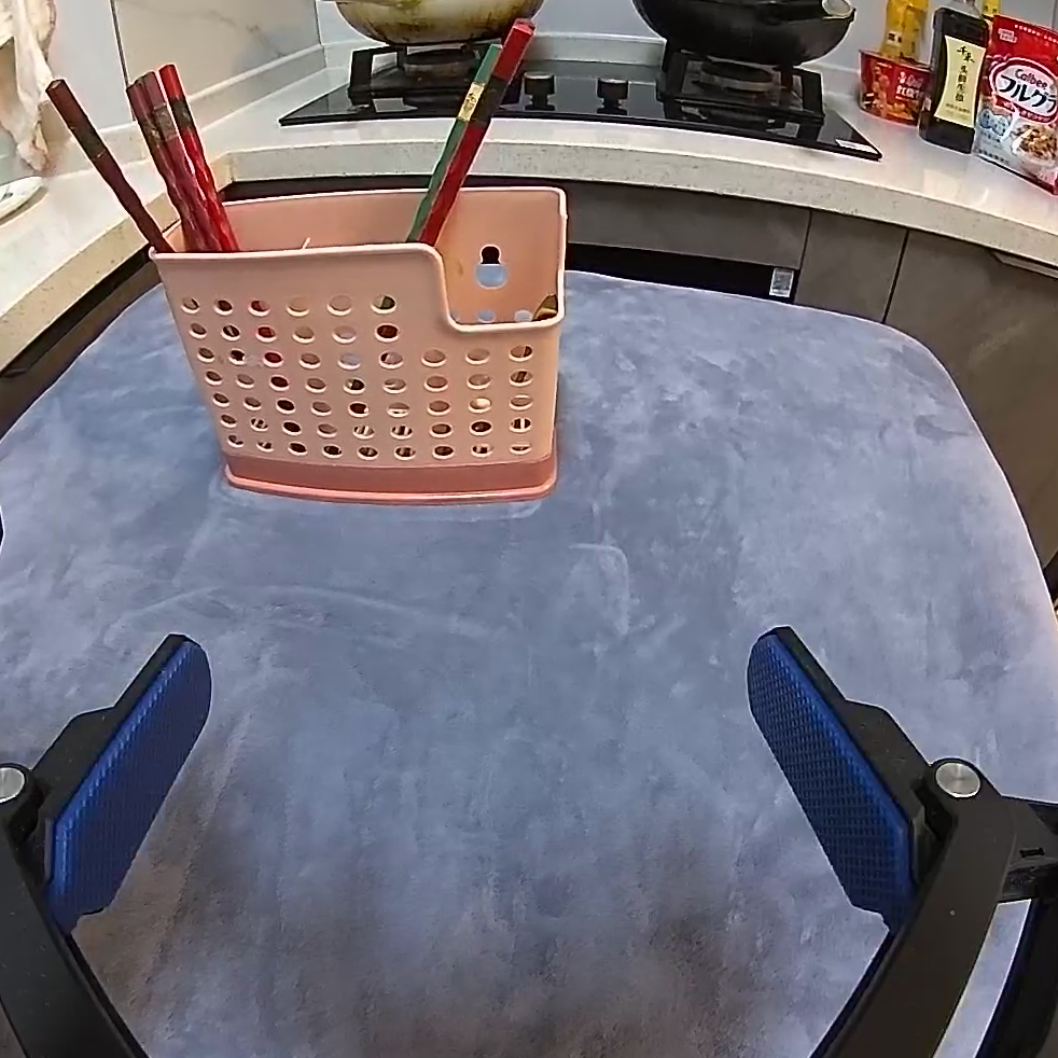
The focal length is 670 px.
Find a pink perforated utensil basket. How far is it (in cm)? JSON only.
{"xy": [359, 361], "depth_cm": 29.4}
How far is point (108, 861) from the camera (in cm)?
7.1
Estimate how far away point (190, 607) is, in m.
0.299
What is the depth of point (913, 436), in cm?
37.0
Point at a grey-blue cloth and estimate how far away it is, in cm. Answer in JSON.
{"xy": [478, 857], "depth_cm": 21.5}
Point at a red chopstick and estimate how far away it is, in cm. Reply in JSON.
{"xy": [59, 94], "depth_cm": 18.6}
